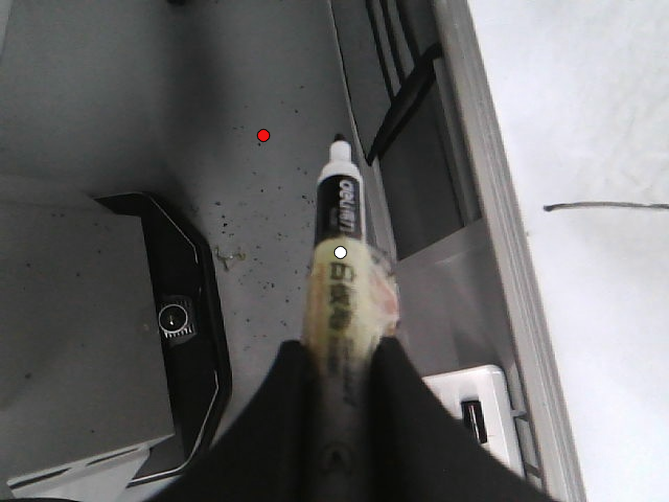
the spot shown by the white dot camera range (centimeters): 12.9
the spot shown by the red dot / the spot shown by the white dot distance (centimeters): 104.1
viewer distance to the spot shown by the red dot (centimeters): 113.0
